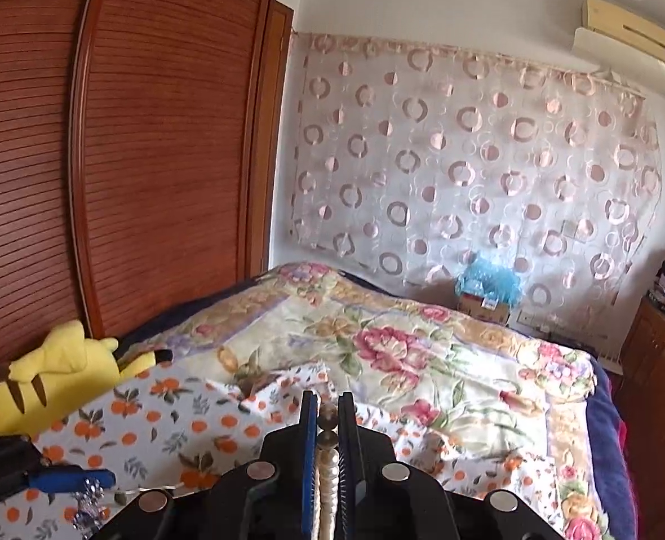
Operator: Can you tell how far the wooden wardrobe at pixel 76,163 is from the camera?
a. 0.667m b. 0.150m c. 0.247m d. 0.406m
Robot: a
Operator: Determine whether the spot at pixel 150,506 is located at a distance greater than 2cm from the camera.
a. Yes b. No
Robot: a
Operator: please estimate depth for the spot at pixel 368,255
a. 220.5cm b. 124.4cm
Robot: a
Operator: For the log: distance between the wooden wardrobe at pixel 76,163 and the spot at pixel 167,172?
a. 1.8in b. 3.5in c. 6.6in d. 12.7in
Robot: d
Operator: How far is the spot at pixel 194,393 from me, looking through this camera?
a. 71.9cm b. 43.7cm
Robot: b
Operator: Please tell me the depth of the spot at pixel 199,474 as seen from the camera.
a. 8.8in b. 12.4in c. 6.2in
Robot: b
